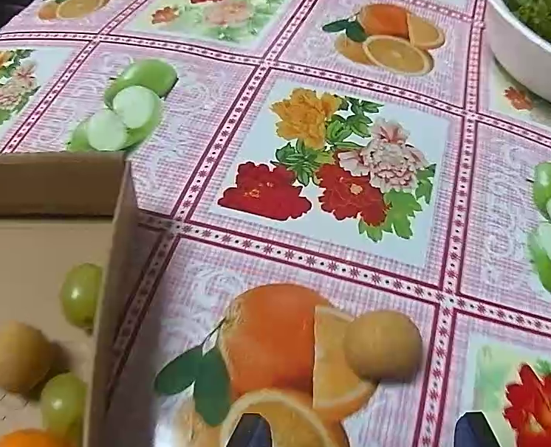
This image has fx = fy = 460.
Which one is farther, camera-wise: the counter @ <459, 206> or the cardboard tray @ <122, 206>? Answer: the counter
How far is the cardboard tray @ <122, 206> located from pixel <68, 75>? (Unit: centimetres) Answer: 16 cm
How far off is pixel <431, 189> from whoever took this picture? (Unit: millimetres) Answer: 211 mm
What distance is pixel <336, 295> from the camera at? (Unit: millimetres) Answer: 180 mm
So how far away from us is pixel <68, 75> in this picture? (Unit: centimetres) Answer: 26 cm
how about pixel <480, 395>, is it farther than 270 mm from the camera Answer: nope
